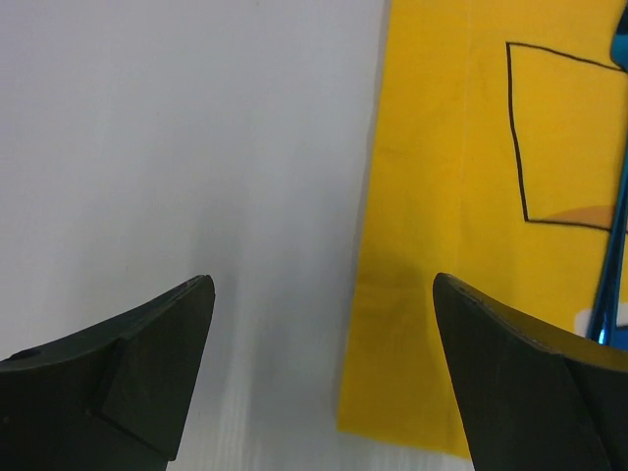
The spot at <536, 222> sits 6.6 inches from the camera.
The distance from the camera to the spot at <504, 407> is 3.6 inches.
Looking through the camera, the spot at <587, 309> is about 6.2 inches away.
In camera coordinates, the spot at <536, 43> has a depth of 7.5 inches.
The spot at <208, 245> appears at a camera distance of 7.3 inches.
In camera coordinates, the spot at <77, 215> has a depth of 7.8 inches.
